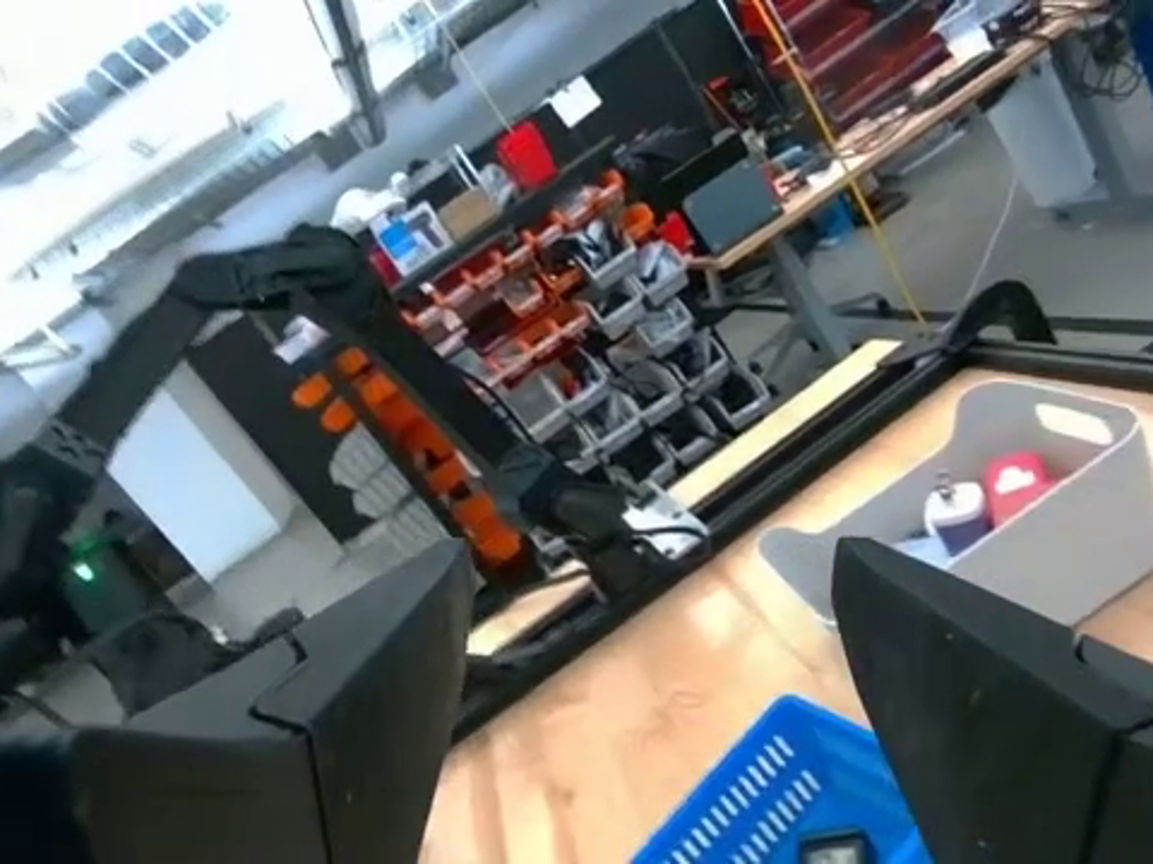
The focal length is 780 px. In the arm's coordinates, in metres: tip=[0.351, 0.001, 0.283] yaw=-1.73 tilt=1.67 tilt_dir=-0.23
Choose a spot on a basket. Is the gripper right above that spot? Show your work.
Basket: pixel (798, 783)
Spot straight below the gripper: below the picture
Gap right in the picture ≈ -0.047 m
Gap up in the picture ≈ 0.246 m
Picture right, in the arm's axes = (cos(yaw), sin(yaw)) = (cos(-1.73), sin(-1.73)) = (-0.159, -0.987)
Picture up, in the arm's axes = (-sin(yaw), cos(yaw)) = (0.987, -0.159)
Move = gap right × picture right + gap up × picture up = -0.047 × (-0.159, -0.987) + 0.246 × (0.987, -0.159) = (0.250, 0.007) m
New position = tip + move = (0.351, 0.001) + (0.250, 0.007) = (0.601, 0.008) m
Distance to move = √(0.250² + 0.007²) = 0.250 m
Lined up (within 0.02 m)? 0.250 ≥ 0.02, so no
